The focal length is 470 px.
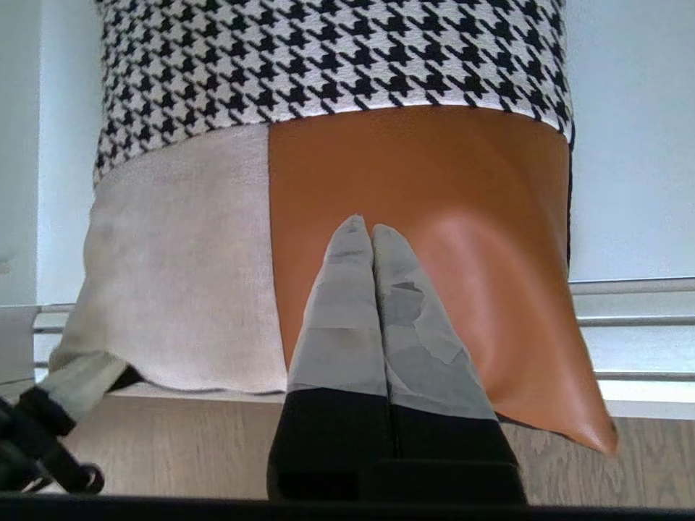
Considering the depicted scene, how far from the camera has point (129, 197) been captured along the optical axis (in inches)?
12.92

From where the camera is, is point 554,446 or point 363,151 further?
point 554,446

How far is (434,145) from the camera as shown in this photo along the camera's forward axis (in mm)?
266

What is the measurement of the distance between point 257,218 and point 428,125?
12.0 centimetres

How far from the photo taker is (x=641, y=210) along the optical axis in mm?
343

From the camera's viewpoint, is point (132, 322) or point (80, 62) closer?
point (132, 322)

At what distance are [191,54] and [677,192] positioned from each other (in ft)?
1.164

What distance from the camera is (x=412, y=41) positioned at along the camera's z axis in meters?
0.272

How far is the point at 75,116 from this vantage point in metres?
0.533

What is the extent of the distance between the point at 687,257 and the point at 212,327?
0.336 meters

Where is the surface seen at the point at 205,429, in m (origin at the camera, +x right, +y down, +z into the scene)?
(-0.165, 0.196, 0.529)

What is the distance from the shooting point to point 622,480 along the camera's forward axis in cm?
40.5

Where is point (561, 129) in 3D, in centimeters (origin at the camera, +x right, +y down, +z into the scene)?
(13.1, -8.0, 29.2)

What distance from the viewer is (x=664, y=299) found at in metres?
0.340

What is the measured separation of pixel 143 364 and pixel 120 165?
15.0 cm

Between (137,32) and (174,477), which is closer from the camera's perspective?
(137,32)

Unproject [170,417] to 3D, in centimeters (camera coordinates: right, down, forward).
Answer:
(-21.3, 18.9, 54.5)

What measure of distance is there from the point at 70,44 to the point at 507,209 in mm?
561

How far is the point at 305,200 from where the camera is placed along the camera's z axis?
28.8 centimetres

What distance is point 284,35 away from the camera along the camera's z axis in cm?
29.4

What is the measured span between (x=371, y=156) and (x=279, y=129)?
0.063 metres
